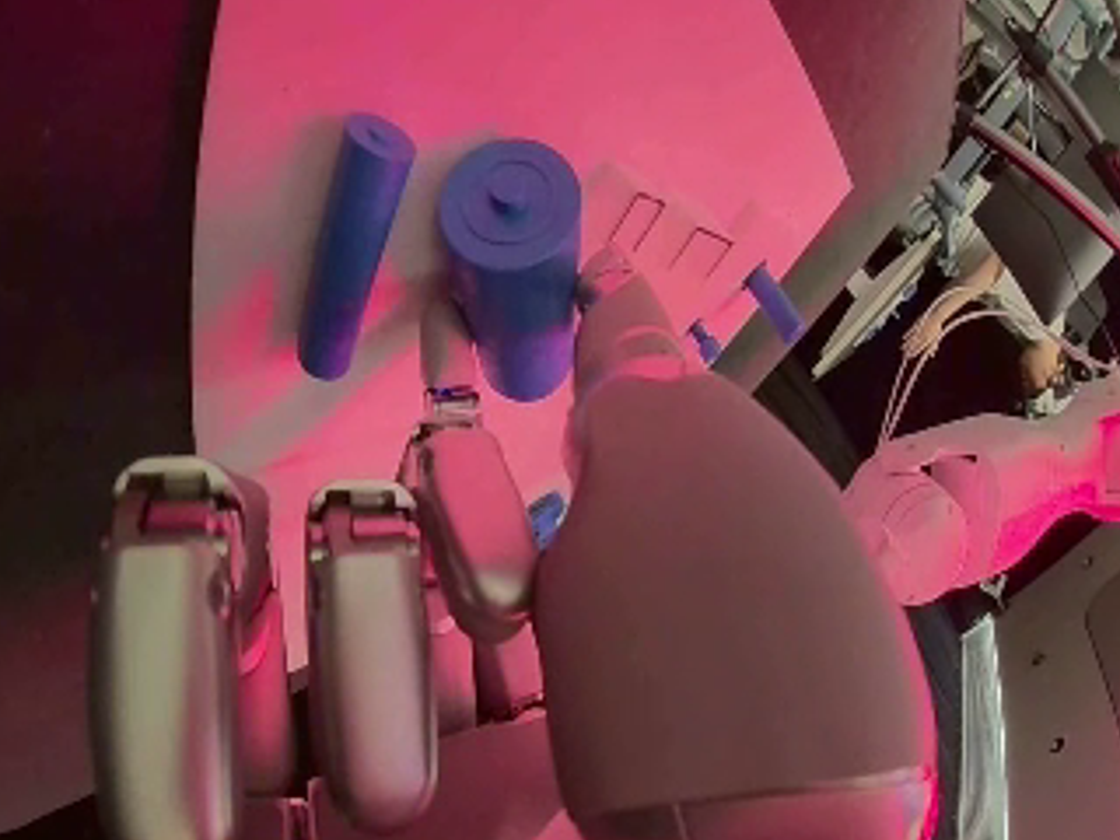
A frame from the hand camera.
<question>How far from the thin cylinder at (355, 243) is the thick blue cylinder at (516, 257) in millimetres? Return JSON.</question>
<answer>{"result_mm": 36}</answer>
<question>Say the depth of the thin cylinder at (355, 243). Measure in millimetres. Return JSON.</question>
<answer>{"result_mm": 85}</answer>
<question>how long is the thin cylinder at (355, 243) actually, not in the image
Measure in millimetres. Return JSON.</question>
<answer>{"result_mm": 50}</answer>
